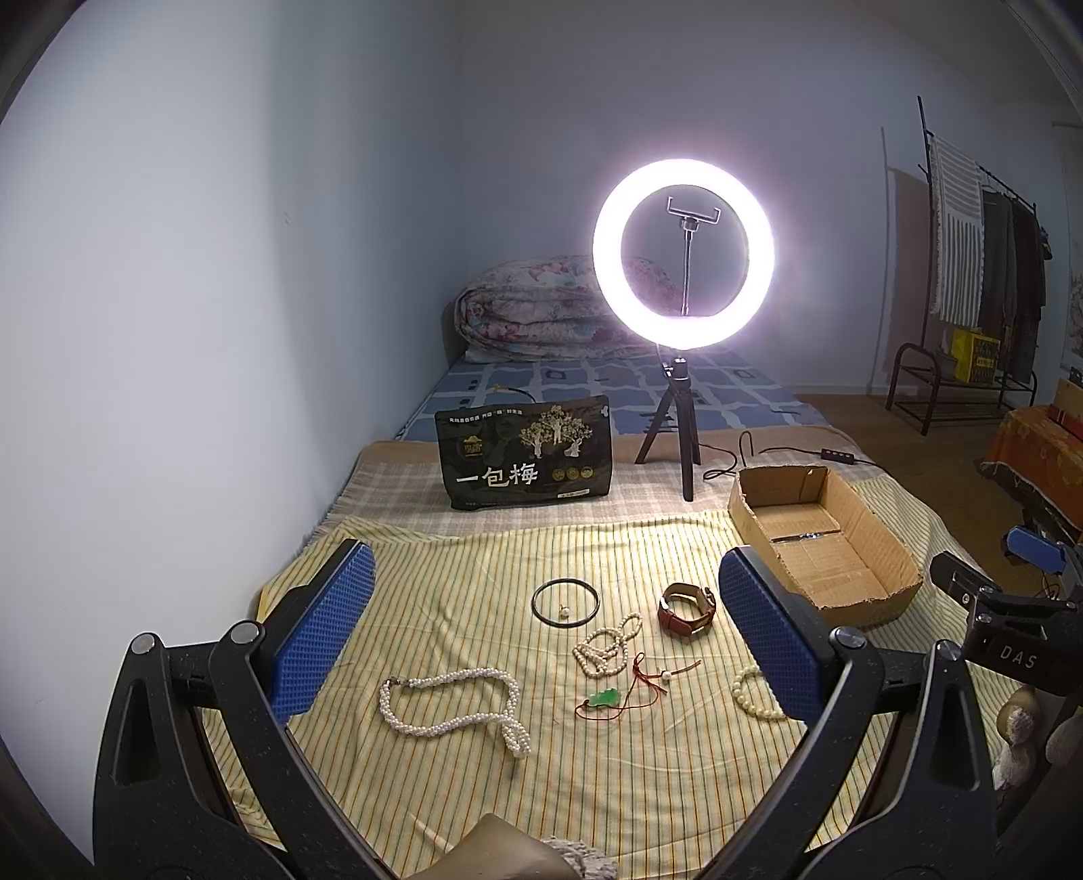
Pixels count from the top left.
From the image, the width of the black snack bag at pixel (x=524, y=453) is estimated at 14.2 centimeters.
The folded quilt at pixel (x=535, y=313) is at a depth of 128.7 centimeters.
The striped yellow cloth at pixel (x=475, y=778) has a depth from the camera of 23.7 centimeters.
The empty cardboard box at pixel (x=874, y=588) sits 35.1 centimeters from the camera.
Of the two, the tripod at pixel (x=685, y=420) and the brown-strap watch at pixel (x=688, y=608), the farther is the tripod.
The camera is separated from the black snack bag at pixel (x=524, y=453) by 57.2 centimeters.
